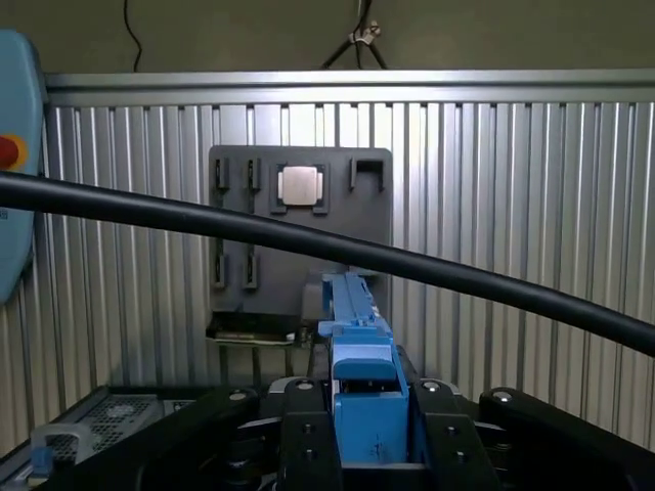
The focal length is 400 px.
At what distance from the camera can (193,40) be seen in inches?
49.94

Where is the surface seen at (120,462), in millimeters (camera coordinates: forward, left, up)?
(76, 39, -41)

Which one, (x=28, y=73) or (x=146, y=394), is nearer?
(x=28, y=73)

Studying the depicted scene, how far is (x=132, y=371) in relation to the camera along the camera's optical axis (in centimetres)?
48.0

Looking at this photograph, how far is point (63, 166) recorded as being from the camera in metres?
0.461

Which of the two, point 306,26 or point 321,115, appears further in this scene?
point 306,26

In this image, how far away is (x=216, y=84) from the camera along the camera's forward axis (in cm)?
45.4

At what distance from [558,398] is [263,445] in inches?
19.70

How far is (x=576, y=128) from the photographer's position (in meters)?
0.461

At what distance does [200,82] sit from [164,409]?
381 millimetres

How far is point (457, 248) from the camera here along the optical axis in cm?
47.1

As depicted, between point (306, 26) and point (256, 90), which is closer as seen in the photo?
point (256, 90)

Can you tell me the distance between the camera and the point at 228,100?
0.456 m

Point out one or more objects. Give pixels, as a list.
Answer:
- thick black cable [307, 238]

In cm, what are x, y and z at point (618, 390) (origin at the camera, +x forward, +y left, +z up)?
(48.2, -35.3, -17.0)

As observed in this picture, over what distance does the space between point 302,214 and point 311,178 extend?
42 mm

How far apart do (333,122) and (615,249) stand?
0.364 m

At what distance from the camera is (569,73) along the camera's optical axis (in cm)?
45.6
